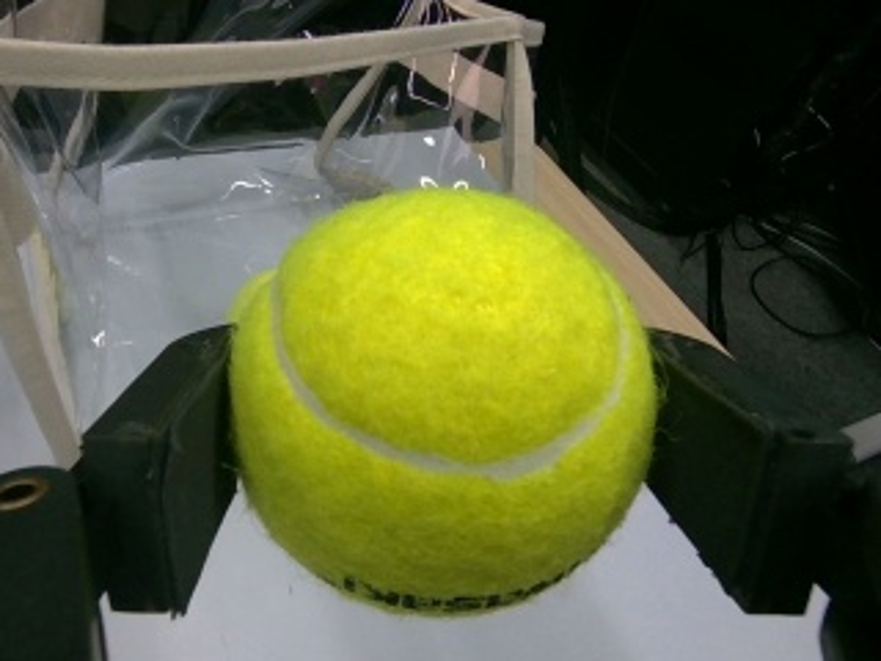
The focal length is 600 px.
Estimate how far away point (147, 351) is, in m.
0.34
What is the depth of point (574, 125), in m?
1.50
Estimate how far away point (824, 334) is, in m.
1.42
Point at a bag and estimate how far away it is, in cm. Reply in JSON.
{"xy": [172, 128], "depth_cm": 36.4}
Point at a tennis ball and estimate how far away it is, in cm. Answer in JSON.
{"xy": [444, 392], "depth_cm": 5.6}
